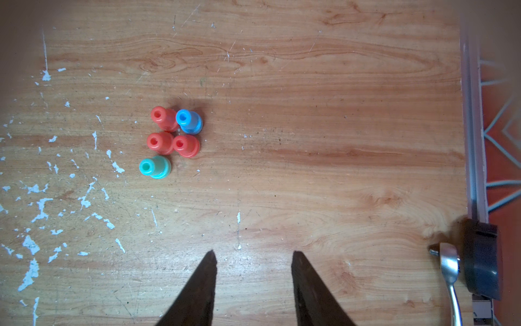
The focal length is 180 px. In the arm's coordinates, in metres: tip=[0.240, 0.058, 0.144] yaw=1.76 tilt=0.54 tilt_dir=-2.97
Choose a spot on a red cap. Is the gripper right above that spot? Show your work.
Red cap: pixel (163, 116)
Going straight down, the gripper lands at: (255, 211)
Offset right in the picture ≈ -0.101 m
Offset up in the picture ≈ 0.102 m
Picture right, in the arm's axes = (cos(yaw), sin(yaw)) = (cos(1.76), sin(1.76)) = (-0.188, 0.982)
Picture up, in the arm's axes = (-sin(yaw), cos(yaw)) = (-0.982, -0.188)
Move = offset right * picture right + offset up * picture up = -0.101 * (-0.188, 0.982) + 0.102 * (-0.982, -0.188) = (-0.081, -0.118) m
Target = tip + move = (0.240, 0.058) + (-0.081, -0.118) = (0.159, -0.060) m
Distance to move = sqrt((-0.081)^2 + (-0.118)^2) = 0.143 m
Lined up (within 0.02 m)? 0.143 >= 0.02, so no
